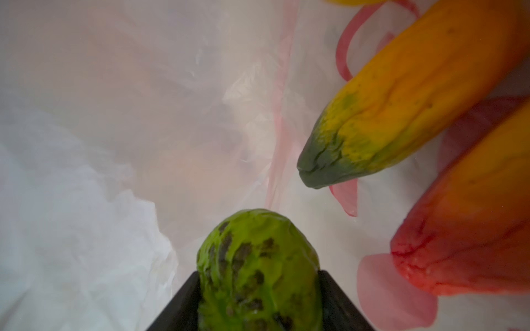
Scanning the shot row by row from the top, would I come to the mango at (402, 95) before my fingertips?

yes

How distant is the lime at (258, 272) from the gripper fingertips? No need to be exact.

3cm

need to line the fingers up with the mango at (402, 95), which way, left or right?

right

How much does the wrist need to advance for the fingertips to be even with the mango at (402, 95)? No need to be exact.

1cm

